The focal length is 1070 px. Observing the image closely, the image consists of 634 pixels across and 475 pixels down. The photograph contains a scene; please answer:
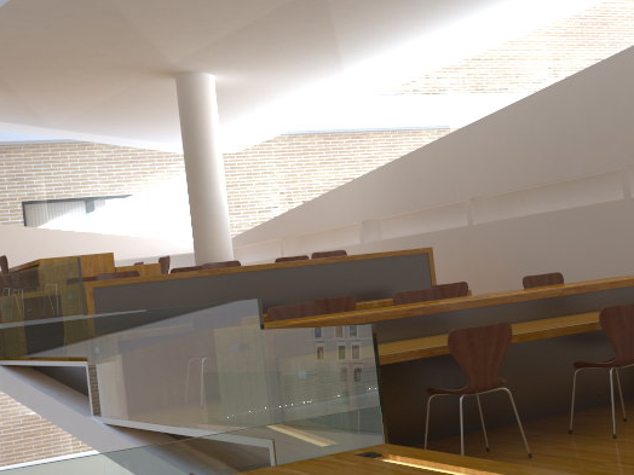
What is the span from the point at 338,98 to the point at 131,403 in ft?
20.5

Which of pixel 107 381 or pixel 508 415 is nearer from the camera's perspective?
pixel 508 415

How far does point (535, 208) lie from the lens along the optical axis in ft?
32.5

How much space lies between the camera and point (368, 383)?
4.98 meters

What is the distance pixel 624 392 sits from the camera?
6.91 metres

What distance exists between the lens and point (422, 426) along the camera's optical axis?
6.21 meters

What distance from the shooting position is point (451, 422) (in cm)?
629

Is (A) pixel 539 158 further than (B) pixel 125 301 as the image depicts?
Yes

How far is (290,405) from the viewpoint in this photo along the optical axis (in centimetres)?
562

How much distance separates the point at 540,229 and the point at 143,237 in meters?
7.77

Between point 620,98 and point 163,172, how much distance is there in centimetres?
915

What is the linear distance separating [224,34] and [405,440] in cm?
534

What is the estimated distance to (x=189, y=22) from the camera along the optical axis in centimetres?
978

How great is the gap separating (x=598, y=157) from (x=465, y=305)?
9.59 feet

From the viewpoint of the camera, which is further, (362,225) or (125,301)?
(362,225)

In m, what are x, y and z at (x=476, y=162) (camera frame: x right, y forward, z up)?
(1.54, 10.31, 0.72)

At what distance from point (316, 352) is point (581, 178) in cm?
470

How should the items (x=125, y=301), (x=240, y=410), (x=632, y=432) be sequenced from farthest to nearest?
(x=125, y=301)
(x=240, y=410)
(x=632, y=432)

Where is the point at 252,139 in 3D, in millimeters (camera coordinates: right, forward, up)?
(-914, 15262, 1389)

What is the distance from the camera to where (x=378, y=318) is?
243 inches

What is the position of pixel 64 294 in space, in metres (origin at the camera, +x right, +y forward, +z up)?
(-2.00, 8.60, -0.45)

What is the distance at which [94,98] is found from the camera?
43.7ft

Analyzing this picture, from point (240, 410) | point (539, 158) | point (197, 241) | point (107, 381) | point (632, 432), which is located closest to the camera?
point (632, 432)
